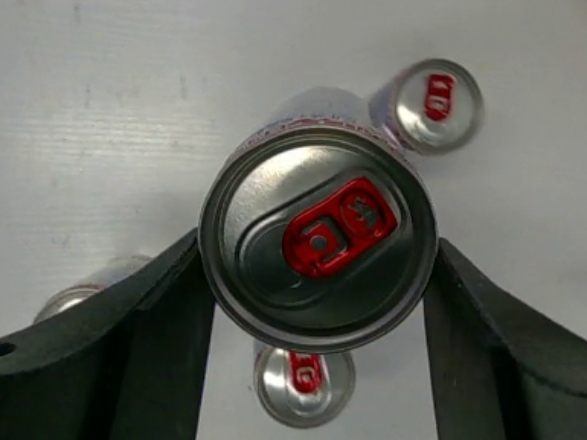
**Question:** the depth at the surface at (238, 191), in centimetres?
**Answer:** 12.8 centimetres.

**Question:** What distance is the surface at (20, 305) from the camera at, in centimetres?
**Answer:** 42.4 centimetres.

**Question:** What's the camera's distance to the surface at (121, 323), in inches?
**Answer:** 3.6 inches.

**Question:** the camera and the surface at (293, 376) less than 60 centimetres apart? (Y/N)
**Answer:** Y.

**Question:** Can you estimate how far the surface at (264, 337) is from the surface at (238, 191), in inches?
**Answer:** 1.3 inches.

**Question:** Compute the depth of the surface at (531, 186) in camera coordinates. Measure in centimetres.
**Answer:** 45.0 centimetres.

